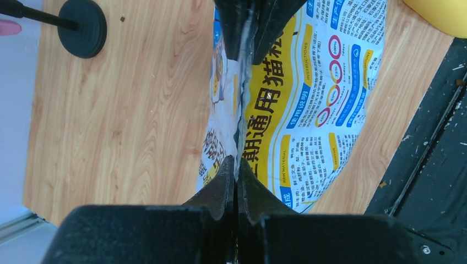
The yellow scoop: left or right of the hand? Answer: Going by the photo, right.
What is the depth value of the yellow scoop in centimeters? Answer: About 27.6 centimetres from the camera.
